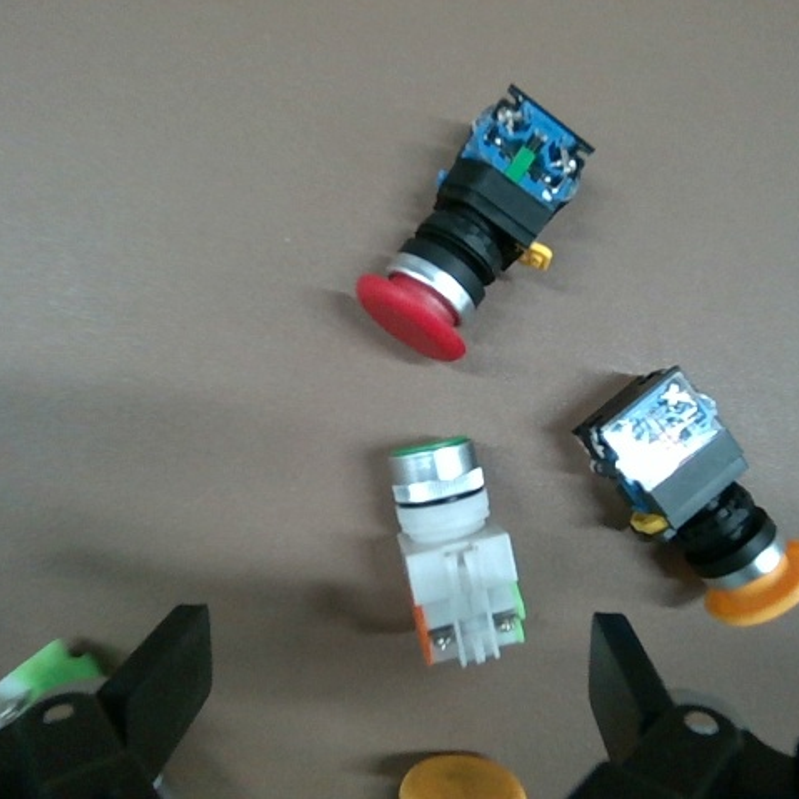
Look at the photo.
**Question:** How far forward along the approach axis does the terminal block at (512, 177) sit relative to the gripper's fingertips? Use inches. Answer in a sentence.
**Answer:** The approach depth from the fingertips to the terminal block at (512, 177) is about 1.4 in.

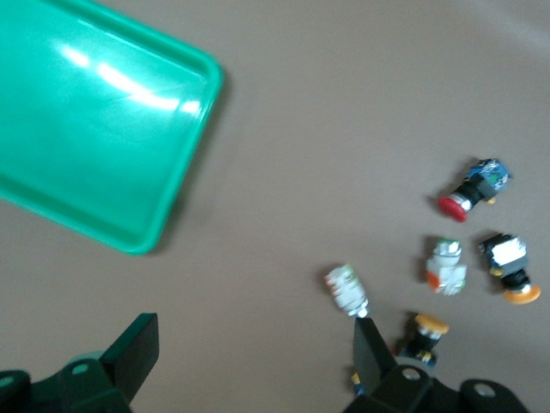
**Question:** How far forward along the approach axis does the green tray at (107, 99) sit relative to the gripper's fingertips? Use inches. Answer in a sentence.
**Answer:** The approach depth from the fingertips to the green tray at (107, 99) is about 9.8 in.

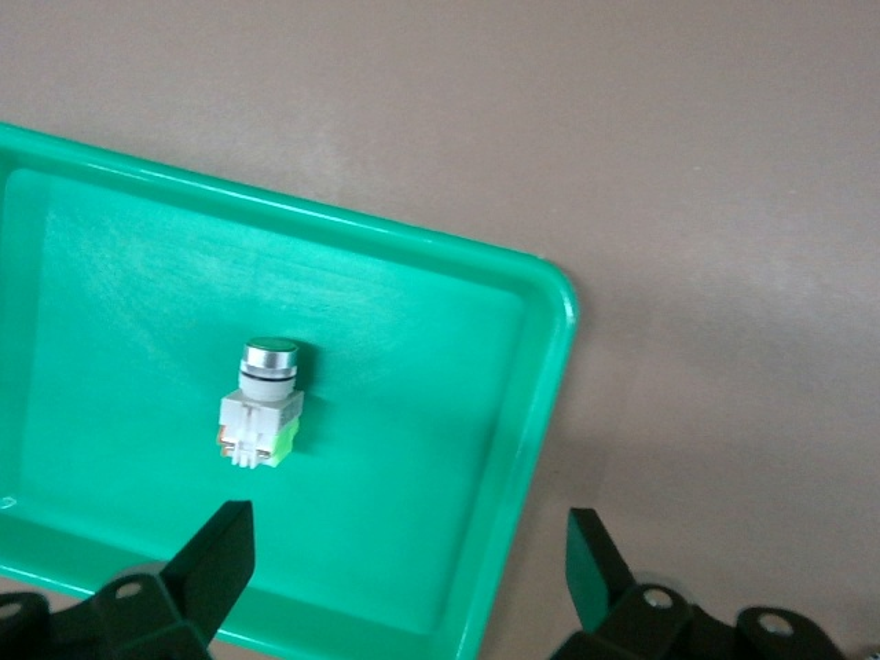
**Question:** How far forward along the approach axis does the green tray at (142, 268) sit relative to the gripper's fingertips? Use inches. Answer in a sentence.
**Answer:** The approach depth from the fingertips to the green tray at (142, 268) is about 5.3 in.

